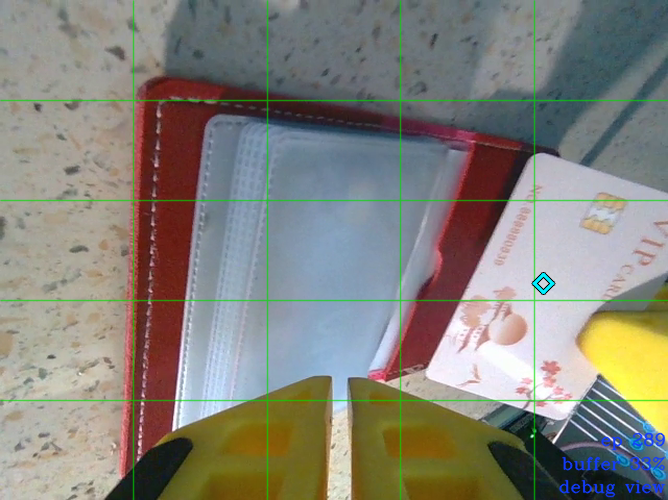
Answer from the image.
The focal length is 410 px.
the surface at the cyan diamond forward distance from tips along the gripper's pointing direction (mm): 44
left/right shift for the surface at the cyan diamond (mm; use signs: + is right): 65
